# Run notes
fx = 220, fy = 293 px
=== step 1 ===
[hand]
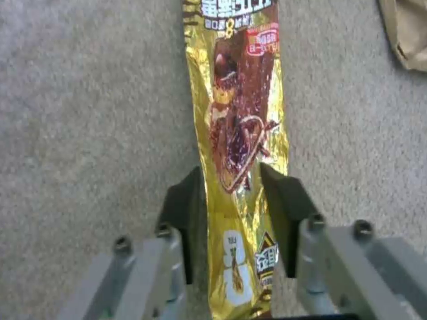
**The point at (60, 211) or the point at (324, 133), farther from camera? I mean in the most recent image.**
point at (324, 133)

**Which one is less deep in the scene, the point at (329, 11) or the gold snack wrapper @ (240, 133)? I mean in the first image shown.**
gold snack wrapper @ (240, 133)

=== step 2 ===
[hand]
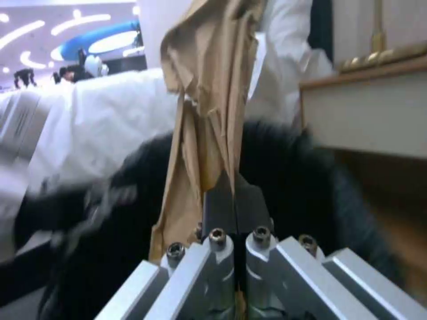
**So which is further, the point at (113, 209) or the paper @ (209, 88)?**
point at (113, 209)

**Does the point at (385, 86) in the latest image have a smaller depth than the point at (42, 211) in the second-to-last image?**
no

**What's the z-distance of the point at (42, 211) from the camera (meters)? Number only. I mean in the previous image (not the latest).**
0.128

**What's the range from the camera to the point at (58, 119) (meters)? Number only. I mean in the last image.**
0.507

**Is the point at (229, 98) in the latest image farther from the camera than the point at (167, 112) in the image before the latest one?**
no

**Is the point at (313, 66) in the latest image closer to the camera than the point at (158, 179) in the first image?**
no

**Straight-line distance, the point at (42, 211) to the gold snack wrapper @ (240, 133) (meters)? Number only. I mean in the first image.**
0.123

